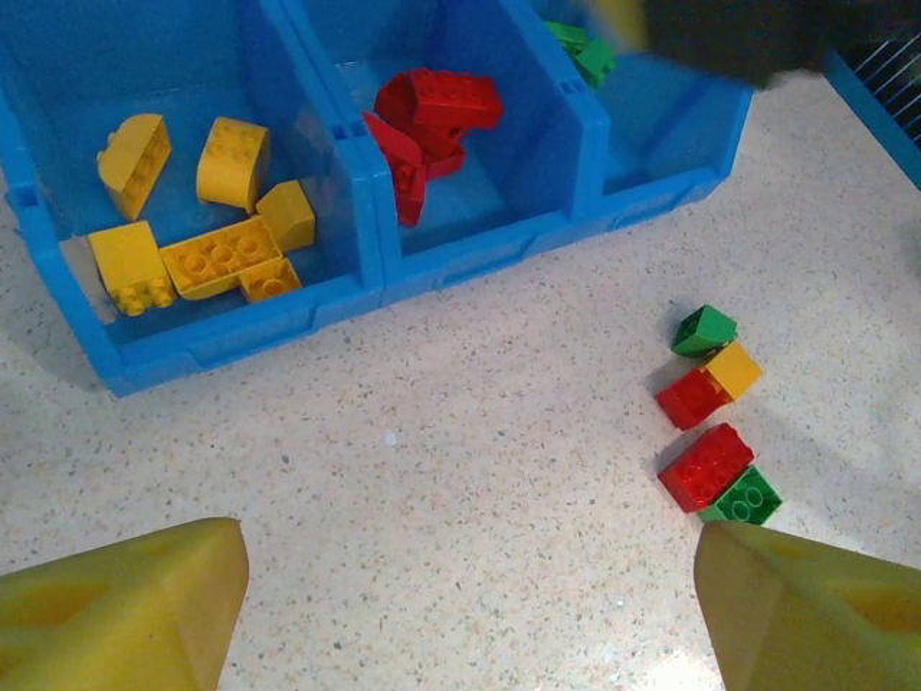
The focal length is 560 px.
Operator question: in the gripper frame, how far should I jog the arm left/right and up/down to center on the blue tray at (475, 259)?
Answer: right 0.3 centimetres / down 4.3 centimetres
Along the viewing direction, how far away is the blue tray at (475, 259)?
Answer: 36.2 centimetres
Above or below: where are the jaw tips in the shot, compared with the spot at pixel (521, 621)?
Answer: above
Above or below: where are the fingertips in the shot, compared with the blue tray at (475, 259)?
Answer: below
